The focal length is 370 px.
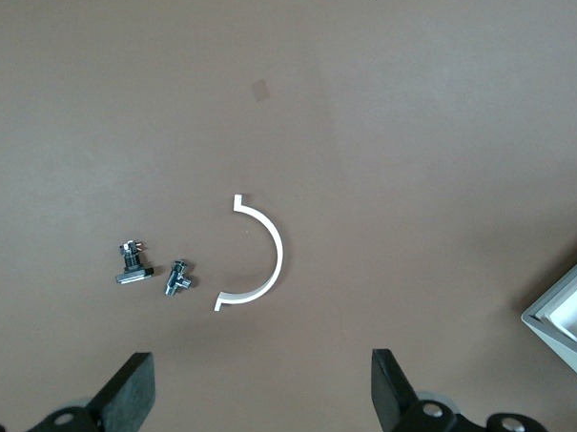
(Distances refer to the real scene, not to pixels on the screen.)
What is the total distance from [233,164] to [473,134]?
0.381m

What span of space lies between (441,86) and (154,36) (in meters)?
0.448

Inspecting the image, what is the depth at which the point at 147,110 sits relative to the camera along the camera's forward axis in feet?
1.905

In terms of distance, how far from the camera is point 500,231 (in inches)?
23.43

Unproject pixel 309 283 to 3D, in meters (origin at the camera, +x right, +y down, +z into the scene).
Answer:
(0.035, 0.112, 0.611)

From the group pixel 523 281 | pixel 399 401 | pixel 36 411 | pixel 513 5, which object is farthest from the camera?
pixel 36 411

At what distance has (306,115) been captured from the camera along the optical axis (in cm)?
57.8

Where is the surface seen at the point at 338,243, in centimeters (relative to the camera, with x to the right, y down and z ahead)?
(8.1, 4.5, 60.2)

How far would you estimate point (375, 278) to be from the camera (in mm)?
609

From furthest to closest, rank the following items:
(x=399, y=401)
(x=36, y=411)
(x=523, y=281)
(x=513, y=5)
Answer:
(x=36, y=411), (x=523, y=281), (x=513, y=5), (x=399, y=401)

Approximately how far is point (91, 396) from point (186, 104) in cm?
53.1

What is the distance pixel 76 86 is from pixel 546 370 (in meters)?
0.904

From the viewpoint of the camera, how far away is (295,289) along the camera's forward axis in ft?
2.011

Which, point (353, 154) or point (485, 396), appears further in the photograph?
point (485, 396)

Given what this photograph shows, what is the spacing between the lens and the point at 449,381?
628 millimetres

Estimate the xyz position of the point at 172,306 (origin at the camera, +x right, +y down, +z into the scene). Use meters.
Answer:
(-0.196, 0.153, 0.620)

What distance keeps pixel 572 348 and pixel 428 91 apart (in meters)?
0.414

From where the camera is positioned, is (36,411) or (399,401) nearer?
(399,401)

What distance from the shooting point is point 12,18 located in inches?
22.31

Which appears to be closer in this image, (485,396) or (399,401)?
(399,401)

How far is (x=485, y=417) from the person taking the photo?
63.5 cm

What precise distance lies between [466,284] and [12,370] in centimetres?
79.4

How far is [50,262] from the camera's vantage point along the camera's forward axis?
2.016 ft
